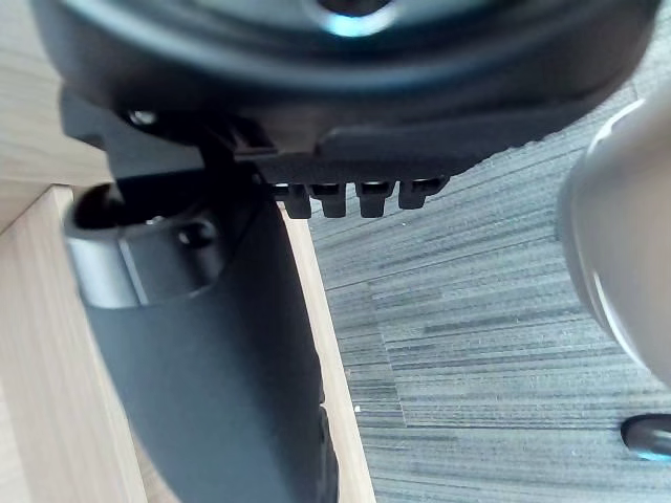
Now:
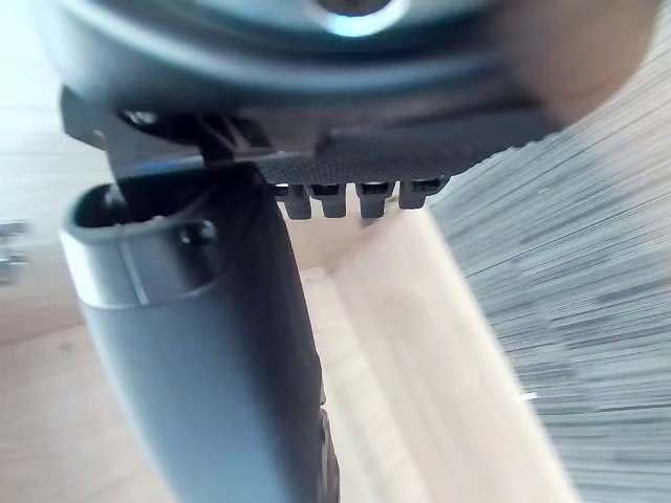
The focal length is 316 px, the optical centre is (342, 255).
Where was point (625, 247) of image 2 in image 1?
[452, 289]
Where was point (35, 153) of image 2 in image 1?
out of view
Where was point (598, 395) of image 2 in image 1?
[409, 413]
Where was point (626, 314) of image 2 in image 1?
[442, 346]
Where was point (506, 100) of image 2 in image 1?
on the gripper
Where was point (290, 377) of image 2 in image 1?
on the gripper
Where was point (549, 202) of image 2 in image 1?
[406, 236]
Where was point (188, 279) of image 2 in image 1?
on the gripper
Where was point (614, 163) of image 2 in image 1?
[459, 217]
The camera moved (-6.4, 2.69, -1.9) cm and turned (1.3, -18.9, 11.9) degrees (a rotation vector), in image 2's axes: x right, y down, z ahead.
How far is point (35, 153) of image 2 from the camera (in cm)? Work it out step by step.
Match in image 1: out of view, so can't triangulate
Depth by eye ≈ 20.6 cm
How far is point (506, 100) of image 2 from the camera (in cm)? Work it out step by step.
Match in image 1: it moves with the camera, so can't triangulate
Depth by eye ≈ 4.9 cm
